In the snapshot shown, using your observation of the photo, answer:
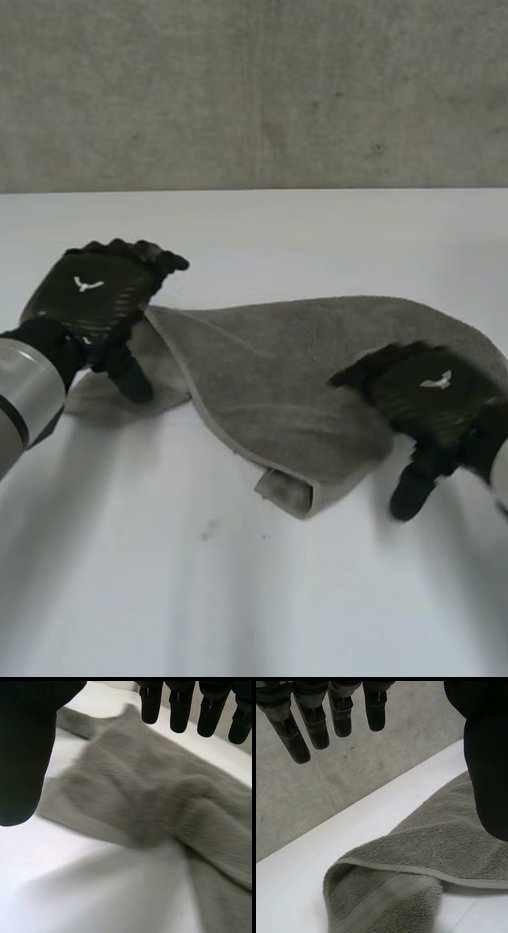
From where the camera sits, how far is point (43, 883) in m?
0.204

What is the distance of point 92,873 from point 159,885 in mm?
74

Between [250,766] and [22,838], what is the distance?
0.570 m

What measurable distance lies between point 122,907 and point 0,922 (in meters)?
0.103

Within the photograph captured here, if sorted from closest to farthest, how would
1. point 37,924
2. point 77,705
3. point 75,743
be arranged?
point 37,924 → point 75,743 → point 77,705

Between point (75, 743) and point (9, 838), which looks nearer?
point (9, 838)

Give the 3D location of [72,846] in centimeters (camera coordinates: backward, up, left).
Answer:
(-23.6, -4.4, 6.0)

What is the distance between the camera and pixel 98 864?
228 mm

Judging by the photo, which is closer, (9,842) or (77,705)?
(9,842)

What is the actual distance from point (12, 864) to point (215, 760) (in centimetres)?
50.0

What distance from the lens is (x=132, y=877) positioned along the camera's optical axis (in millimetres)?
226

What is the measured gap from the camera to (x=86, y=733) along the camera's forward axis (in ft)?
1.385

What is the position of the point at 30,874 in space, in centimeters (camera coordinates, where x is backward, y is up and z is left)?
(-20.7, -6.5, 9.2)

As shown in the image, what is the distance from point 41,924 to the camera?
18.0 cm

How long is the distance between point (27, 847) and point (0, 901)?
5.5 cm

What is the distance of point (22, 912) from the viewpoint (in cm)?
18.4

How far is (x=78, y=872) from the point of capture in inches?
8.57

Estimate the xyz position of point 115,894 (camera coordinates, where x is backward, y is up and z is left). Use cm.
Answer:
(-21.0, -8.9, 1.0)

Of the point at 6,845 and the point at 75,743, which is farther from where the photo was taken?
the point at 75,743

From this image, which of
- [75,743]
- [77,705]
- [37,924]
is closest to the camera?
[37,924]

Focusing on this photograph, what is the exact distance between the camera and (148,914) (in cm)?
20.4

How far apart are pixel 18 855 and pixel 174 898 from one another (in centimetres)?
16.9

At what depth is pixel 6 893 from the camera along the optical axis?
192 mm
